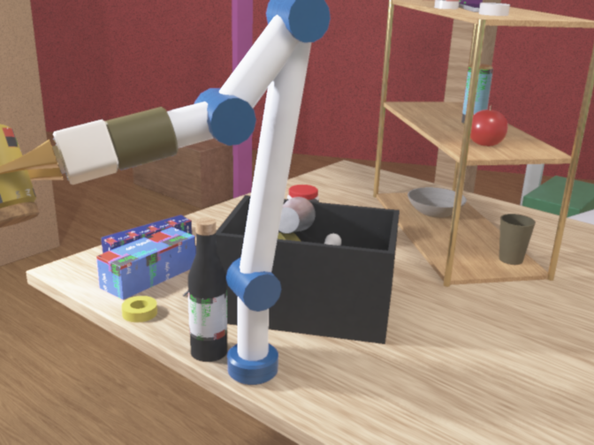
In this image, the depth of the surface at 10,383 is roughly 2.07 m.
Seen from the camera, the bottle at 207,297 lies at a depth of 0.98 m.
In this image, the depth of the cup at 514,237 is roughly 1.34 m.
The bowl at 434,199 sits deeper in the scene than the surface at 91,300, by 0.49 m.
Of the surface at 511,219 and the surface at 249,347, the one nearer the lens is the surface at 249,347.
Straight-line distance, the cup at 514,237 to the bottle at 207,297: 0.70 m.
